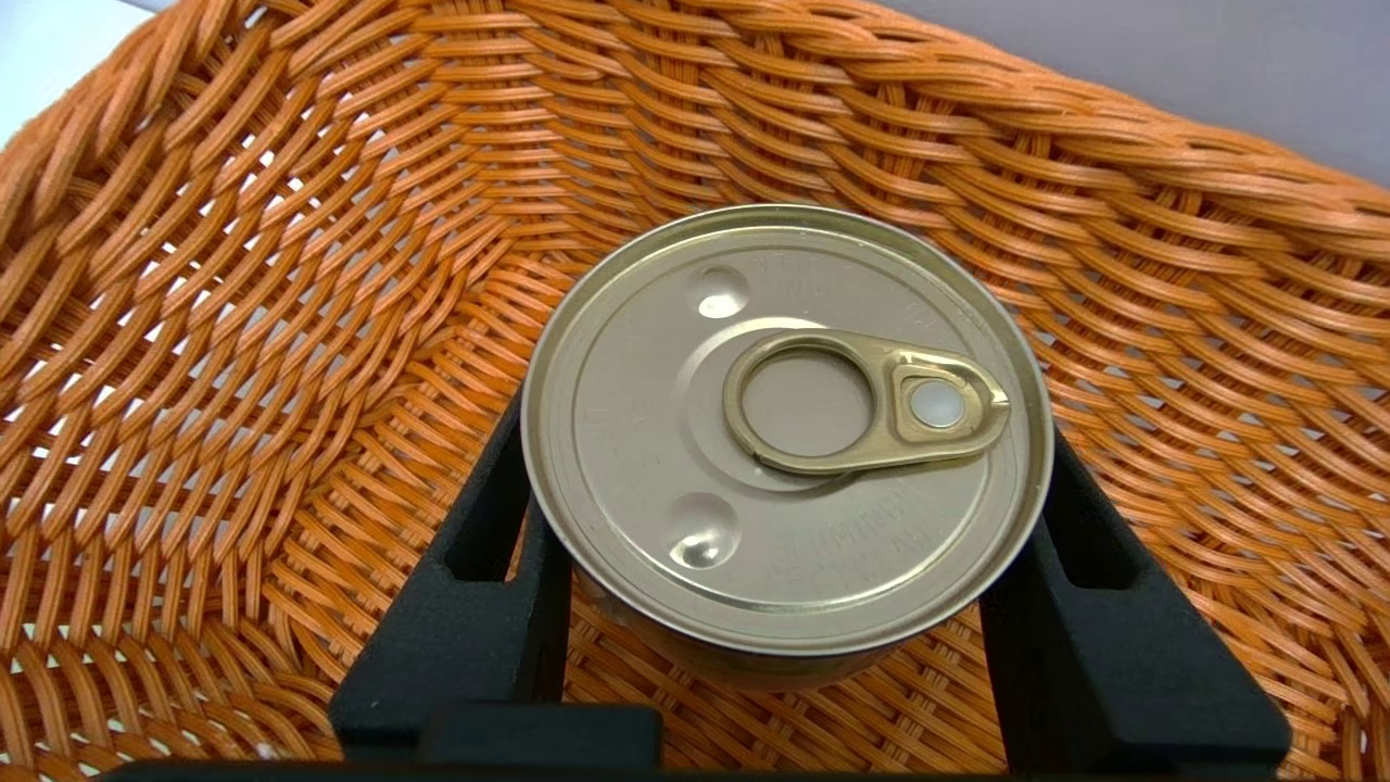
**If an object sitting exactly at the photo's centre swapped places with the gold pull-tab lid, which way would that object move, left or right?**
Right.

**If someone accidentally deleted half the image and the gold pull-tab lid vanished, which half went, left or right?**
Right.

